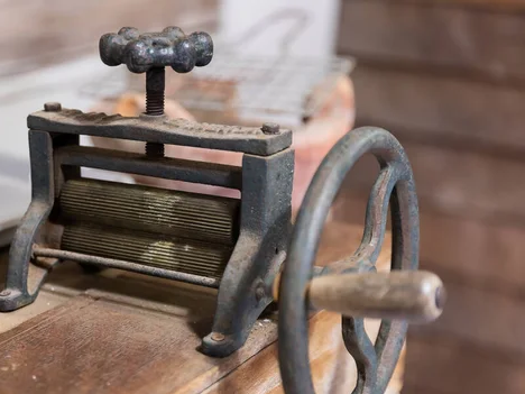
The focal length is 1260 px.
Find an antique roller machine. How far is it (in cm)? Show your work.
Location: (227, 226)
Edge pixels: (28, 125), (429, 320)
Apparent size = √((429 − 28)² + (320 − 125)²) = 446 px
Physical size ≈ 33.7 cm
Distance from the camera = focal length × physical size ÷ apparent size = 1260 × 33.7 ÷ 446 = 95.2 cm
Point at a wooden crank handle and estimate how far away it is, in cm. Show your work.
Location: (378, 295)
Edge pixels: (275, 291), (443, 298)
Apparent size = √((443 − 275)² + (298 − 291)²) = 168 px
Physical size ≈ 10.8 cm
Distance from the camera = focal length × physical size ÷ apparent size = 1260 × 10.8 ÷ 168 = 81.0 cm
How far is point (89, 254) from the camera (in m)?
1.018
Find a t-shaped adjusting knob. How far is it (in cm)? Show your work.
Location: (156, 61)
Edge pixels: (107, 64), (211, 38)
Apparent size = √((211 − 107)² + (64 − 38)²) = 107 px
Physical size ≈ 8.1 cm
Distance from the camera = focal length × physical size ÷ apparent size = 1260 × 8.1 ÷ 107 = 95.4 cm
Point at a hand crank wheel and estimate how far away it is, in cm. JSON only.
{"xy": [362, 260], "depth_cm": 91.2}
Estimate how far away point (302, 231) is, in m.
0.827
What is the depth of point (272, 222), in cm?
94.2
